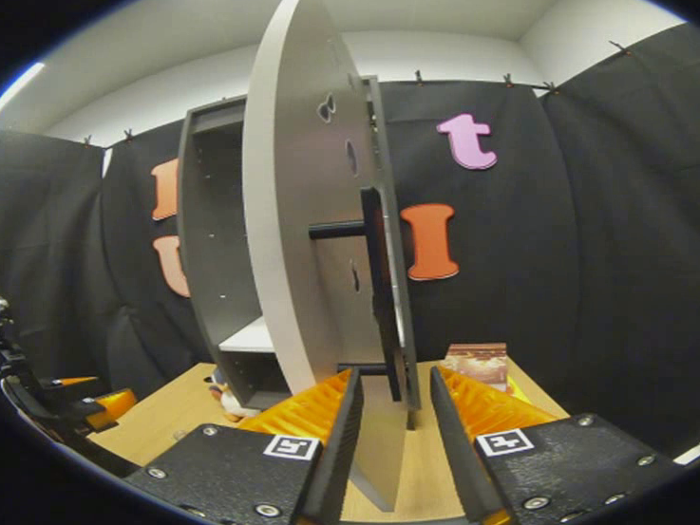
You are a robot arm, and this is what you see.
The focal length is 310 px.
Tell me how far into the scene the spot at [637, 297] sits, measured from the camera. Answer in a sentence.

Seen from the camera, the spot at [637, 297] lies at a depth of 71.6 centimeters.

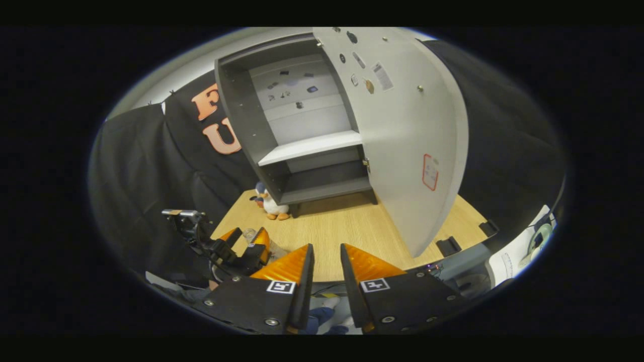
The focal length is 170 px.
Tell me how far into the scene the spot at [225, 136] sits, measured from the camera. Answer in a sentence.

Seen from the camera, the spot at [225, 136] lies at a depth of 91.5 centimeters.

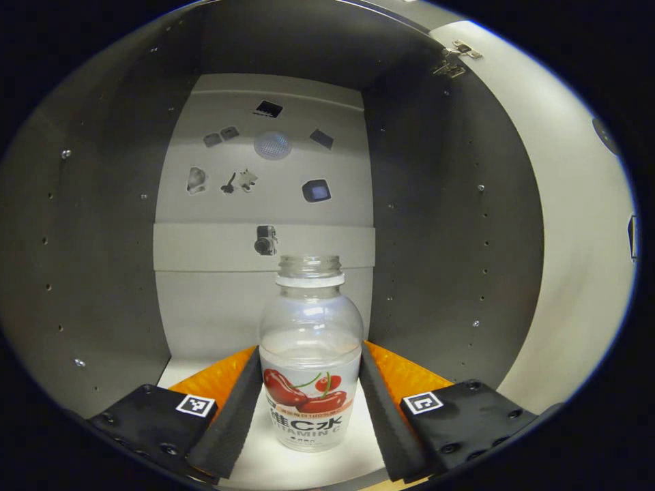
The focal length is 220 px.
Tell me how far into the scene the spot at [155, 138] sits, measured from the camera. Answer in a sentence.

Seen from the camera, the spot at [155, 138] lies at a depth of 19.4 centimeters.

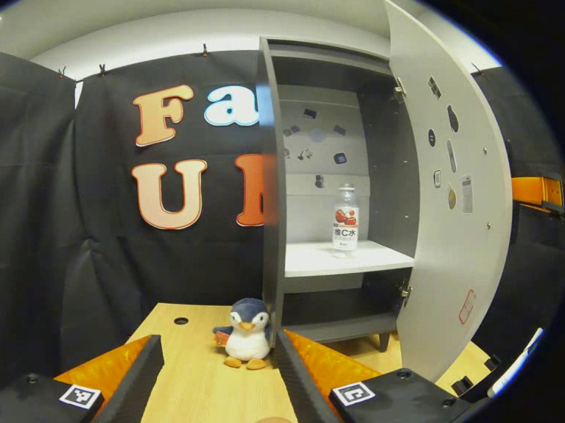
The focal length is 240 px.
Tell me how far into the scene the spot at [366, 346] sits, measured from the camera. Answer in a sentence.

Seen from the camera, the spot at [366, 346] lies at a depth of 61.6 centimeters.

